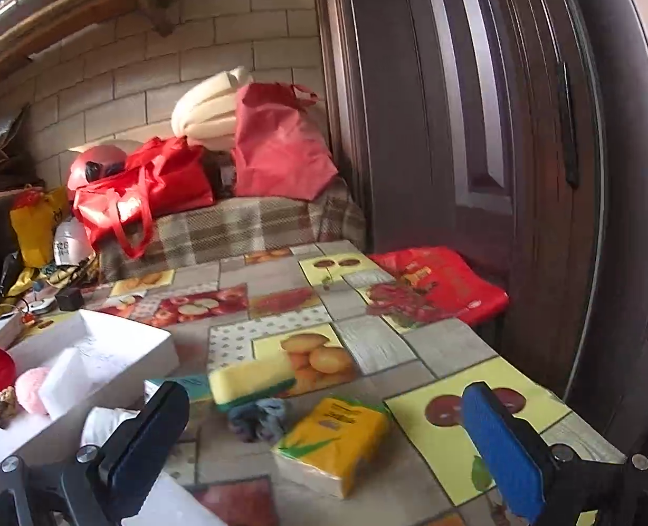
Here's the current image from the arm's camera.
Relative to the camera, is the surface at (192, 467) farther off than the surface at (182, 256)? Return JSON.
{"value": false}
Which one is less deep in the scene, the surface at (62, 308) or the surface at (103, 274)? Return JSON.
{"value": "surface at (62, 308)"}
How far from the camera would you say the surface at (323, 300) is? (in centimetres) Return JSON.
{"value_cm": 45.9}
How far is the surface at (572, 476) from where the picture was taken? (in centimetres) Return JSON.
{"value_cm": 4.6}
